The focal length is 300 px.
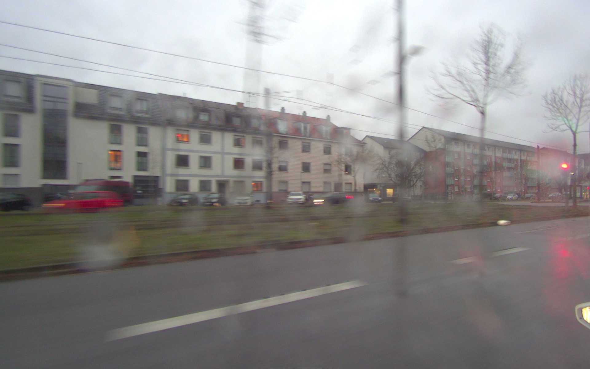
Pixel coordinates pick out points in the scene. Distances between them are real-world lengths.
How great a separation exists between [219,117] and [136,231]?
35219mm

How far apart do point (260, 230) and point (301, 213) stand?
253 inches

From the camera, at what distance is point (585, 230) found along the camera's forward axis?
10.7 meters

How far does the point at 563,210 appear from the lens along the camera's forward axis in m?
18.3

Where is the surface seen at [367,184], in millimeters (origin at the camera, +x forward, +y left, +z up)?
(73644, -16996, 636)

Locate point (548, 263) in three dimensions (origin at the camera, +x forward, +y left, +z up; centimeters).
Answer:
(606, -504, -147)

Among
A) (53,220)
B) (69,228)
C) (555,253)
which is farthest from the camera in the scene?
(53,220)

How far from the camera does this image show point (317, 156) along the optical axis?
162ft

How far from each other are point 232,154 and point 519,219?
111 ft

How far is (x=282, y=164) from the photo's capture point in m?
49.0

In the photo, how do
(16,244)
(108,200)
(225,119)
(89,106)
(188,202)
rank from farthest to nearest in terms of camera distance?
1. (225,119)
2. (89,106)
3. (188,202)
4. (108,200)
5. (16,244)

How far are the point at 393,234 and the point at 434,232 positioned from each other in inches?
73.0

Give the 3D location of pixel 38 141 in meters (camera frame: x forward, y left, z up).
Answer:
(30.44, 26.05, 4.32)

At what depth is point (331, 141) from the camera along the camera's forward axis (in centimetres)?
5082

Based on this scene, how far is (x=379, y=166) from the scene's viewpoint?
213 ft

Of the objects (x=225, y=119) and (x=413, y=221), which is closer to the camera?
(x=413, y=221)

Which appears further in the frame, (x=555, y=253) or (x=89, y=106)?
(x=89, y=106)

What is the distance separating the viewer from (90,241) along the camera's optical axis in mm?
6760

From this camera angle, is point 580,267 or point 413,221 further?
point 413,221

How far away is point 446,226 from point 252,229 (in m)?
7.16

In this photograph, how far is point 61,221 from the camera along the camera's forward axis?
11.2 meters

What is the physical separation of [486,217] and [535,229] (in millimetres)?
2421

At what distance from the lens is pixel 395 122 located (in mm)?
11321
